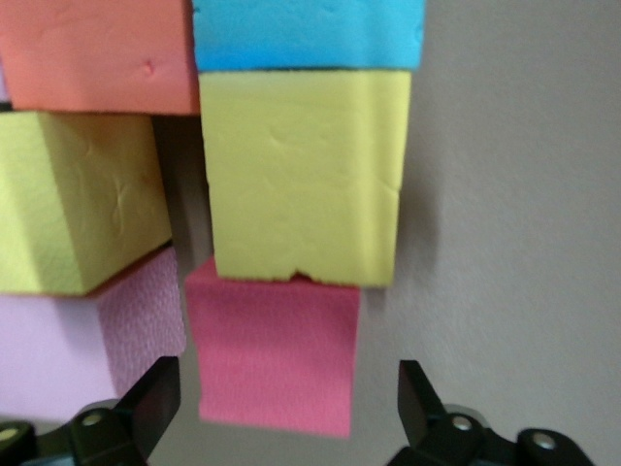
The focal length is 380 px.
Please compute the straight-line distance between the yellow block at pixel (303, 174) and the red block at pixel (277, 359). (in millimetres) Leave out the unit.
64
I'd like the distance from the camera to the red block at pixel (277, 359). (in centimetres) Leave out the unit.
12.9
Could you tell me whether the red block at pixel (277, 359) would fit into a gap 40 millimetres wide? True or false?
False
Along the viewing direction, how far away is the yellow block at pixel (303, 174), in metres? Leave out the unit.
0.108
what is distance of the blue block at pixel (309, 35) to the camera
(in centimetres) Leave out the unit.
9.6
